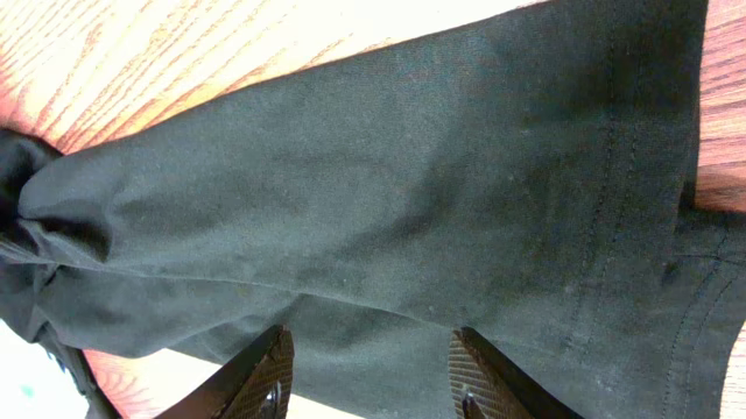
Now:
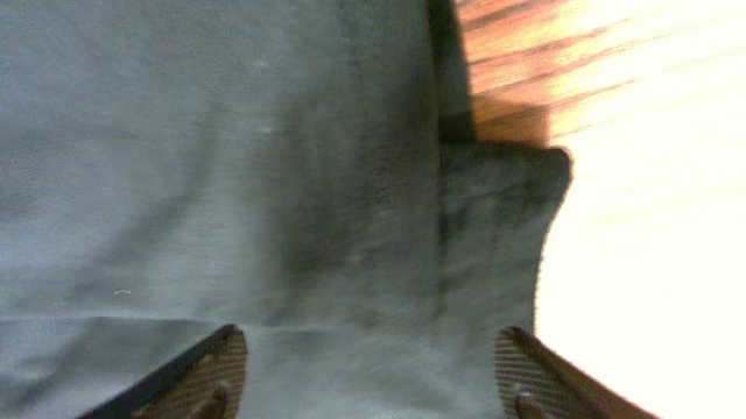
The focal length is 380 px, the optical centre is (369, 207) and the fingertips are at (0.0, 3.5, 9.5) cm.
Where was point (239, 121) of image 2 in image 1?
[489, 168]
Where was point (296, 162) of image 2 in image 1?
[534, 206]
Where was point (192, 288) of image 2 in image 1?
[403, 287]
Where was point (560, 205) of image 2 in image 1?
out of view
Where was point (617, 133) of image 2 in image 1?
out of view
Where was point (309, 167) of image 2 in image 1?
[546, 211]
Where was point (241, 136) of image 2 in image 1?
[488, 179]
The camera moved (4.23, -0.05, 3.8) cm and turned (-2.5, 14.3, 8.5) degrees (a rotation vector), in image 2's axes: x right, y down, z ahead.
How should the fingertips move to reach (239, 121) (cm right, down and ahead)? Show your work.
Match in image 1: (489, 168)
Lens distortion: small
Without the rotation = (489, 168) rotated by (2.5, -14.3, -8.5) degrees = (383, 143)
Shift in x = 383 − 239 = 144 px
Pixels from centre = 383 − 369 = 14 px
Depth = (focal length × move right − pixels from centre × move ahead) ÷ shift = (380 × 4.23 − 14 × 3.8) ÷ 144 = (1607.4 − 53.2) ÷ 144 = 1554.2 ÷ 144 = 10.8 cm
Right of the camera = (x − centre x) × depth ÷ focal length = (239 − 369) × 10.8 ÷ 380 = -3.7 cm
Down from the camera = (y − centre y) × depth ÷ focal length = (121 − 207) × 10.8 ÷ 380 = -2.4 cm
Offset = (right, down, depth) − fingertips = (-3.7, -2.4, 10.8) − (0.0, 3.5, 9.5) = (-3.7, -5.9, 1.3) cm
Between the fingers? no
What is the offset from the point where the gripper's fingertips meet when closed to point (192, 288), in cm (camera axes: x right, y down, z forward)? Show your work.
Match in image 1: (403, 287)
Lens distortion: small
Without the rotation = (403, 287) rotated by (2.5, -14.3, -8.5) degrees = (318, 271)
Shift in x = 318 − 192 = 126 px
Pixels from centre = 318 − 369 = -51 px
Depth = (focal length × move right − pixels from centre × move ahead) ÷ shift = (380 × 4.23 − (-51) × 3.8) ÷ 126 = (1607.4 − (-193.8)) ÷ 126 = 1801.2 ÷ 126 = 14.3 cm
Right of the camera = (x − centre x) × depth ÷ focal length = (192 − 369) × 14.3 ÷ 380 = -6.7 cm
Down from the camera = (y − centre y) × depth ÷ focal length = (288 − 207) × 14.3 ÷ 380 = 3.0 cm
Offset = (right, down, depth) − fingertips = (-6.7, 3.0, 14.3) − (0.0, 3.5, 9.5) = (-6.7, -0.5, 4.8) cm
Between the fingers? no
